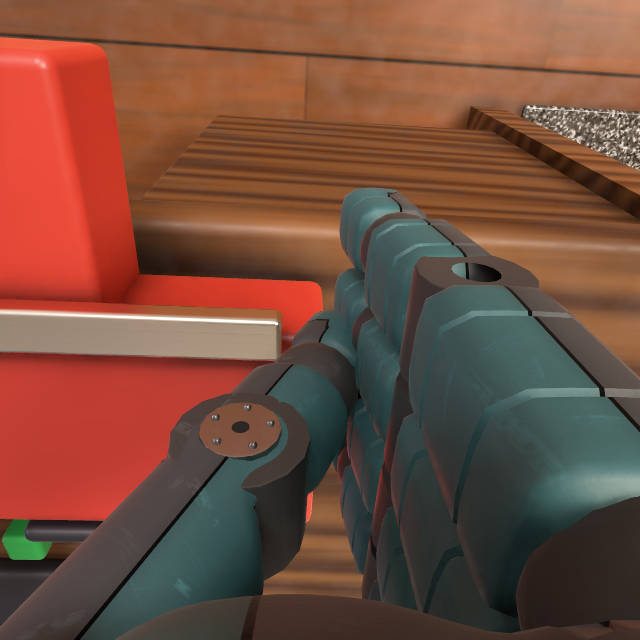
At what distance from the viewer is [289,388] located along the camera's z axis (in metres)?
0.126

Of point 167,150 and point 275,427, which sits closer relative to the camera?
point 275,427

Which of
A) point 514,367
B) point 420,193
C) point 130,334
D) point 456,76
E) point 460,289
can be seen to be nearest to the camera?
point 514,367

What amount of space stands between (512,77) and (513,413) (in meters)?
1.041

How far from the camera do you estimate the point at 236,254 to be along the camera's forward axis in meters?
0.301

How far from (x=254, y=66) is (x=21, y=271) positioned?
0.831 metres

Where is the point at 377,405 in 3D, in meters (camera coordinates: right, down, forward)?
(0.015, 0.022, 0.126)

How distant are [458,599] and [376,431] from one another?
6.1 centimetres

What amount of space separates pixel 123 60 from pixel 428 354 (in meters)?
1.014

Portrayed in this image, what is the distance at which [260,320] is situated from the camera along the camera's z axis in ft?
0.674

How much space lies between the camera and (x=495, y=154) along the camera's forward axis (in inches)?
26.77

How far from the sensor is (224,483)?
3.79 inches

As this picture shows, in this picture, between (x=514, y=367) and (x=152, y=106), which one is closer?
(x=514, y=367)

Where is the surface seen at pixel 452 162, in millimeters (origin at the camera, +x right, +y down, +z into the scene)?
(169, -200, 624)

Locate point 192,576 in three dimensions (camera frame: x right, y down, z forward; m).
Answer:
(-0.021, 0.043, 0.082)

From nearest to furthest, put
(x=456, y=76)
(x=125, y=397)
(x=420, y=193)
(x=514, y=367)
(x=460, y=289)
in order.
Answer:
(x=514, y=367), (x=460, y=289), (x=125, y=397), (x=420, y=193), (x=456, y=76)

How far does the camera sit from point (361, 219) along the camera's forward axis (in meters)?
0.142

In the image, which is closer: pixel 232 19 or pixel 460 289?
pixel 460 289

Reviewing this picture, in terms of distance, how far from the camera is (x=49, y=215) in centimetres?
19.3

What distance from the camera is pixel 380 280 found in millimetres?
119

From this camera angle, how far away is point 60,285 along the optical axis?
209mm

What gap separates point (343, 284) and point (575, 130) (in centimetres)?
100.4
